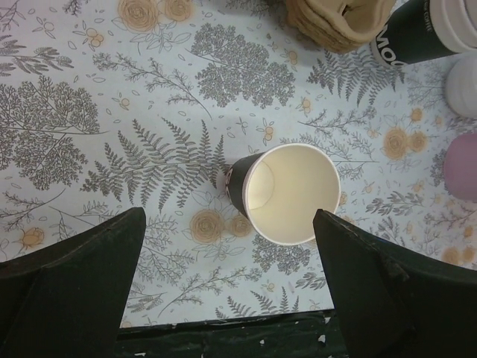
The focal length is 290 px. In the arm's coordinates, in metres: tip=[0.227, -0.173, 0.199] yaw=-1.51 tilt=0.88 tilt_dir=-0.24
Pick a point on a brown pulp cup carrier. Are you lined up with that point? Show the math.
Brown pulp cup carrier: pixel (340, 25)
Going straight down, the gripper lands at: (174, 190)
Error right in the picture ≈ 0.147 m
Error up in the picture ≈ 0.164 m
Picture right, in the arm's axes = (cos(yaw), sin(yaw)) = (cos(-1.51), sin(-1.51)) = (0.061, -0.998)
Picture up, in the arm's axes = (-sin(yaw), cos(yaw)) = (0.998, 0.061)
Move = error right × picture right + error up × picture up = 0.147 × (0.061, -0.998) + 0.164 × (0.998, 0.061) = (0.173, -0.137) m
Goal = tip + move = (0.227, -0.173) + (0.173, -0.137) = (0.400, -0.310) m
Length of the move = √(0.173² + (-0.137)²) = 0.221 m
Lined up (within 0.02 m)? 0.221 ≥ 0.02, so no
